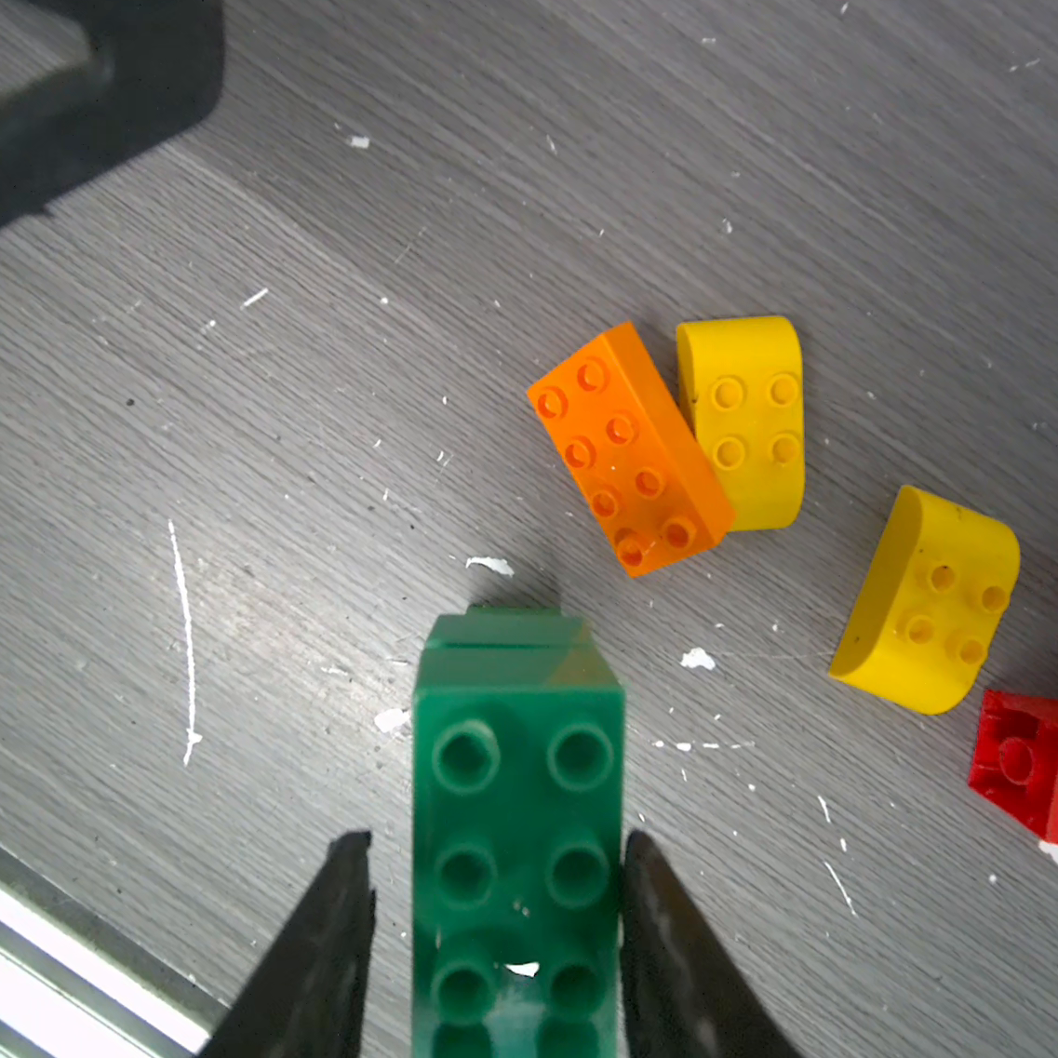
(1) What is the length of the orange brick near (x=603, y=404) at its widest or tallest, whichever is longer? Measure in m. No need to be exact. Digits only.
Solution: 0.06
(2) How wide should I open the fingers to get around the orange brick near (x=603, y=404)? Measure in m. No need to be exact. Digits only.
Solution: 0.04
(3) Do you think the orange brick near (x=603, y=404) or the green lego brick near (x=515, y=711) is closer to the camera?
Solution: green lego brick
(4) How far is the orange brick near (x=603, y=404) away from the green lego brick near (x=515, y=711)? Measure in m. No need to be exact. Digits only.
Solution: 0.11
